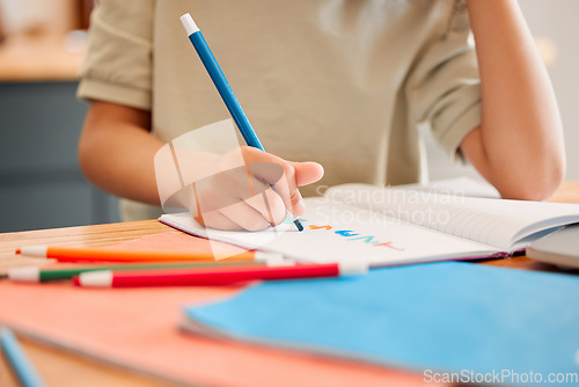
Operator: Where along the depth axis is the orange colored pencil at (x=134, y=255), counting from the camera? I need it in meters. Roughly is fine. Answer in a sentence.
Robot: Relative to the camera, the orange colored pencil at (x=134, y=255) sits at a depth of 0.53 meters.
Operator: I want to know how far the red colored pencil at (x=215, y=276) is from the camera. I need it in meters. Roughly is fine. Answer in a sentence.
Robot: From the lens, the red colored pencil at (x=215, y=276) is about 0.48 meters away.
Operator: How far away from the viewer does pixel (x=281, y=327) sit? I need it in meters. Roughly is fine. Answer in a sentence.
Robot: The depth of pixel (x=281, y=327) is 0.42 meters.
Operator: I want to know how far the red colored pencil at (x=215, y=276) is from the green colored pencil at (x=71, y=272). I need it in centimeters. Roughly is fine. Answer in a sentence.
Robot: The Euclidean distance from the red colored pencil at (x=215, y=276) to the green colored pencil at (x=71, y=272) measures 8 centimeters.
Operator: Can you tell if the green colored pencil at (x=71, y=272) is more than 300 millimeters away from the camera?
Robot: yes
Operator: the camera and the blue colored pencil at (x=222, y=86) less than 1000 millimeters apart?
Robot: yes
